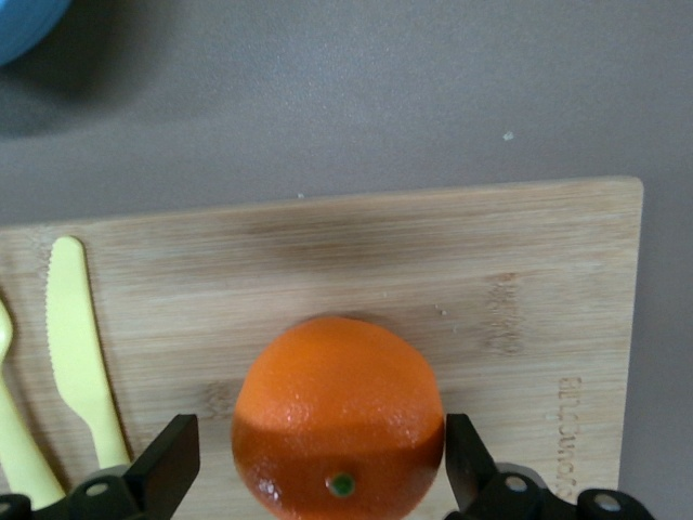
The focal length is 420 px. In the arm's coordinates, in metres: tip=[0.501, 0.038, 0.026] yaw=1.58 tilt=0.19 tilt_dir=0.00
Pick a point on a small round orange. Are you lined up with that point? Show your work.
Small round orange: at (338, 417)
Going straight down, the gripper lands at: (323, 423)
Error right in the picture ≈ 0.007 m
Error up in the picture ≈ 0.026 m
Picture right, in the arm's axes = (cos(yaw), sin(yaw)) = (cos(1.58), sin(1.58)) = (-0.009, 1.000)
Picture up, in the arm's axes = (-sin(yaw), cos(yaw)) = (-1.000, -0.009)
Move = error right × picture right + error up × picture up = 0.007 × (-0.009, 1.000) + 0.026 × (-1.000, -0.009) = (-0.026, 0.007) m
New position = tip + move = (0.501, 0.038) + (-0.026, 0.007) = (0.475, 0.045) m
Distance to move = √((-0.026)² + 0.007²) = 0.027 m
Lined up (within 0.02 m)? 0.027 ≥ 0.02, so no
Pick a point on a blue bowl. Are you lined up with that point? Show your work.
Blue bowl: at (23, 24)
Going straight down, the gripper lands at: (323, 423)
Error right in the picture ≈ -0.083 m
Error up in the picture ≈ 0.141 m
Picture right, in the arm's axes = (cos(yaw), sin(yaw)) = (cos(1.58), sin(1.58)) = (-0.009, 1.000)
Picture up, in the arm's axes = (-sin(yaw), cos(yaw)) = (-1.000, -0.009)
Move = error right × picture right + error up × picture up = -0.083 × (-0.009, 1.000) + 0.141 × (-1.000, -0.009) = (-0.140, -0.084) m
New position = tip + move = (0.501, 0.038) + (-0.140, -0.084) = (0.361, -0.046) m
Distance to move = √((-0.140)² + (-0.084)²) = 0.163 m
Lined up (within 0.02 m)? 0.163 ≥ 0.02, so no
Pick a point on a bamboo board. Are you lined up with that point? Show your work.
Bamboo board: at (521, 282)
Going straight down, the gripper lands at: (323, 423)
Error right in the picture ≈ 0.081 m
Error up in the picture ≈ 0.050 m
Picture right, in the arm's axes = (cos(yaw), sin(yaw)) = (cos(1.58), sin(1.58)) = (-0.009, 1.000)
Picture up, in the arm's axes = (-sin(yaw), cos(yaw)) = (-1.000, -0.009)
Move = error right × picture right + error up × picture up = 0.081 × (-0.009, 1.000) + 0.050 × (-1.000, -0.009) = (-0.051, 0.081) m
New position = tip + move = (0.501, 0.038) + (-0.051, 0.081) = (0.450, 0.119) m
Distance to move = √((-0.051)² + 0.081²) = 0.096 m
Lined up (within 0.02 m)? 0.096 ≥ 0.02, so no
